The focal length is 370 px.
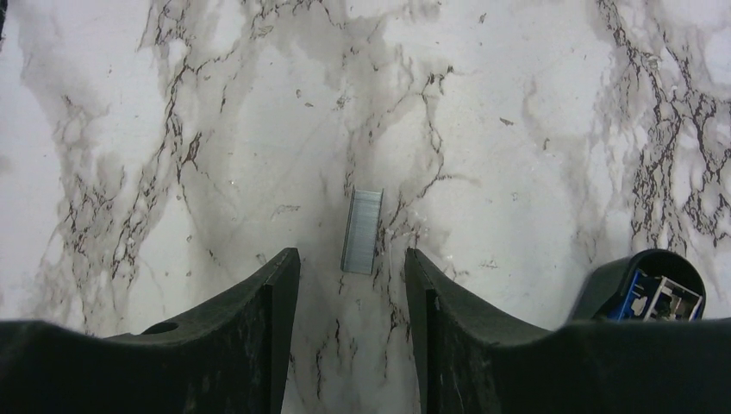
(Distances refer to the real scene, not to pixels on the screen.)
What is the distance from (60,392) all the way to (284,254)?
100mm

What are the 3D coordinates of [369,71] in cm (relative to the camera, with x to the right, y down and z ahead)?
(0.1, -6.4, 17.5)

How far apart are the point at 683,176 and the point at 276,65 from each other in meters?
0.19

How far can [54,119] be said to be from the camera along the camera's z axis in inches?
6.79

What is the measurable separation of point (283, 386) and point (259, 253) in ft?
0.19

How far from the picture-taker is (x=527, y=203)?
0.16 m

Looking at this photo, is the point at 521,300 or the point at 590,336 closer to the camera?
the point at 590,336

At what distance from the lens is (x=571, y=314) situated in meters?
0.15

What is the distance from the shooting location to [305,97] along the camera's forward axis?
0.17 metres

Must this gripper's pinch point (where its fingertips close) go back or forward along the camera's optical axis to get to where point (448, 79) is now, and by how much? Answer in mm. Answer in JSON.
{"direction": "forward", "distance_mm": 24}

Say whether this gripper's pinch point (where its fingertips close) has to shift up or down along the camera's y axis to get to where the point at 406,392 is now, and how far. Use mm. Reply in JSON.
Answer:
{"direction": "down", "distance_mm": 51}

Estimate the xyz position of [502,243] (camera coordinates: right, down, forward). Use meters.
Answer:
(0.056, 0.014, 0.155)

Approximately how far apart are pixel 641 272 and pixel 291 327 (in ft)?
0.39

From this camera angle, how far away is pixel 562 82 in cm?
17.2

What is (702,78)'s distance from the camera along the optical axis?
171 millimetres

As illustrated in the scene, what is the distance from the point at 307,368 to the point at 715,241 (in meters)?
0.17

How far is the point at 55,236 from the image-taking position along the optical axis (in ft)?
0.52

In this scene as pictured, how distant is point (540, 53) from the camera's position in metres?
0.17

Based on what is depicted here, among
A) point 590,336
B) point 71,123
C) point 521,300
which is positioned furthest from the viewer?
point 71,123

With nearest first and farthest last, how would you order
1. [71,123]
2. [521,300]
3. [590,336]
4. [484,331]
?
[590,336]
[484,331]
[521,300]
[71,123]

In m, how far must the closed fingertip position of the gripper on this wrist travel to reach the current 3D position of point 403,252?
0.02

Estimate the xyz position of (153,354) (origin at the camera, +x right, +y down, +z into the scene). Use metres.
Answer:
(-0.027, 0.018, 0.047)

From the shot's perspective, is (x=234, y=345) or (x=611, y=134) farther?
(x=611, y=134)

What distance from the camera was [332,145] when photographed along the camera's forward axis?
0.17m

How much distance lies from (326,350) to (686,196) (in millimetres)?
164

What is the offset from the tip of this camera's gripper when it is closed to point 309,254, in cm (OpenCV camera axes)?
(-1.9, 0.0, 0.6)

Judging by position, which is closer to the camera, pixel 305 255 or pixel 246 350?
pixel 246 350
